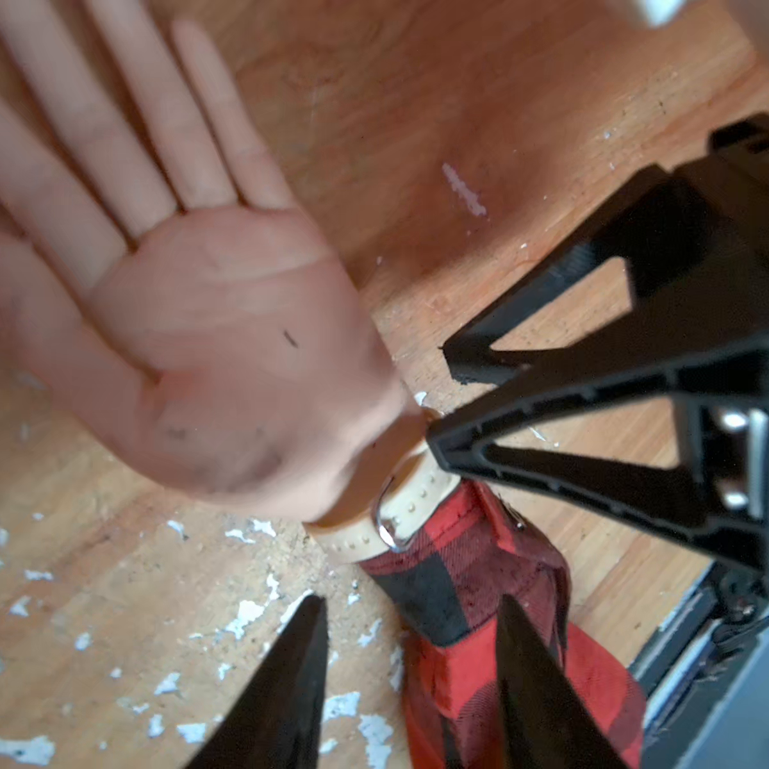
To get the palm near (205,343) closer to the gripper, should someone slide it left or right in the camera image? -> right
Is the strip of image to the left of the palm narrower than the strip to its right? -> yes
